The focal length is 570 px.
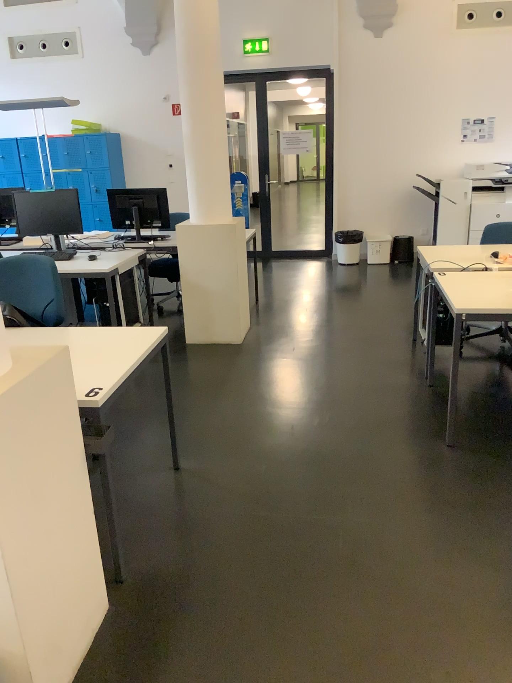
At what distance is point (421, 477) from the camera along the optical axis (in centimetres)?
262

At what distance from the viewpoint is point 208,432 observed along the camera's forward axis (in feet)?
10.3

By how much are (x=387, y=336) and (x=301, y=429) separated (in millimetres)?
1738

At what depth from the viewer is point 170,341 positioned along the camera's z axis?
4.52 m

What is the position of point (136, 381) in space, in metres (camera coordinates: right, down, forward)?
(-0.82, 0.33, 3.90)

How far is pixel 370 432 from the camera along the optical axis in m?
3.06

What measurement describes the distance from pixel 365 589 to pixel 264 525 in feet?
1.67

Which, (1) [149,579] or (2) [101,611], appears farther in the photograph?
(1) [149,579]

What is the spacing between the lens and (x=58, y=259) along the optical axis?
4199 mm

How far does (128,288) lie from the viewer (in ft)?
14.9

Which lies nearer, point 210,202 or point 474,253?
point 474,253

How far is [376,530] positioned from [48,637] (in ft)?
4.19

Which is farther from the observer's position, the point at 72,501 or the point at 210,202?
the point at 210,202

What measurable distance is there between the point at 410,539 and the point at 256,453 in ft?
3.05

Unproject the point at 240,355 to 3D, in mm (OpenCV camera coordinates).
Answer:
(-113, 158, 4301)

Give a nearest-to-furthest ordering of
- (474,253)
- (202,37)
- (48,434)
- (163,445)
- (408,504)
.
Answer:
(48,434), (408,504), (163,445), (474,253), (202,37)

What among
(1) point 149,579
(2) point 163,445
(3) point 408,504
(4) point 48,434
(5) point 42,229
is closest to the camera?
(4) point 48,434

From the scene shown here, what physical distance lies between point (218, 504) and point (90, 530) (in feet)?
2.47

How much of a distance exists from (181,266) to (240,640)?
313cm

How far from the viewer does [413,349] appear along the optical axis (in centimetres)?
414

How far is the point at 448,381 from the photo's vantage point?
115 inches

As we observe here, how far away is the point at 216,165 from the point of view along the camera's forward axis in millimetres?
4320

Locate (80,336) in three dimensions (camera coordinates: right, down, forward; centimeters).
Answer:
(-76, 1, 246)
